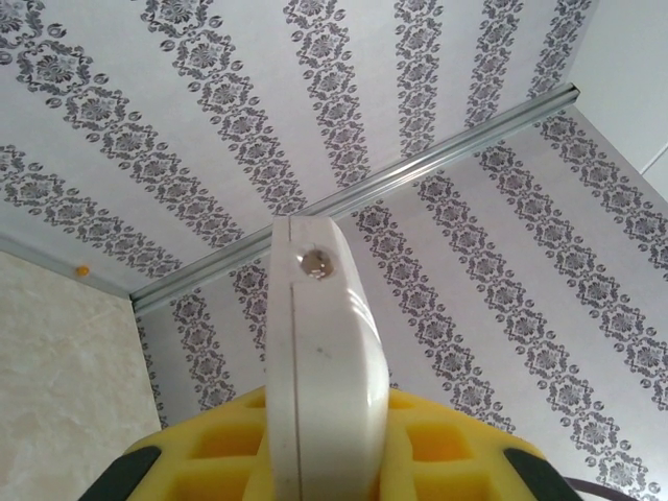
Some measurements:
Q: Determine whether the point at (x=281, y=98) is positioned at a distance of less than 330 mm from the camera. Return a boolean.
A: false
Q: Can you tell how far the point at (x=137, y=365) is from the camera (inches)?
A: I'd estimate 26.4 in.
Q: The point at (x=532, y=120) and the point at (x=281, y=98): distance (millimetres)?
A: The distance is about 541 mm.
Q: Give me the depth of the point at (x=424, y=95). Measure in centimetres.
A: The depth is 66.9 cm.
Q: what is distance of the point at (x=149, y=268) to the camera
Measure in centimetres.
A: Estimated at 76.1 cm.
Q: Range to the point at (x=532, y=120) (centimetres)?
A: It's 81.1 cm away.
